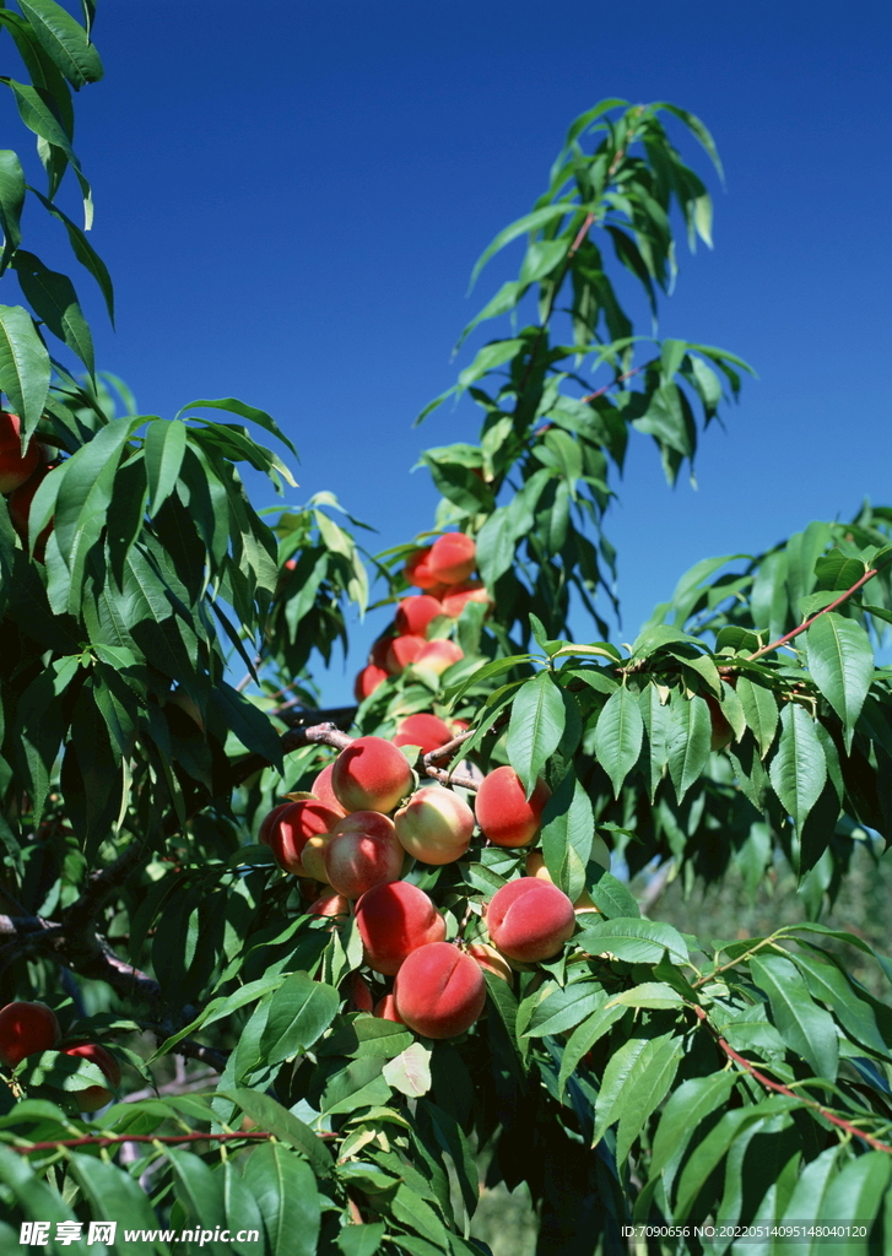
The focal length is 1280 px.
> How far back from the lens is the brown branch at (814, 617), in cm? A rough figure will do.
108cm
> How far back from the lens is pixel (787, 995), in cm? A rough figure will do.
83cm
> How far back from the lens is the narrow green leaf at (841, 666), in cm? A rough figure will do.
99cm
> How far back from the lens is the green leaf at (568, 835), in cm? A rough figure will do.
101cm
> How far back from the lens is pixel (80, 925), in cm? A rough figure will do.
127cm
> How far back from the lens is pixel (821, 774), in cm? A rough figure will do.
101cm
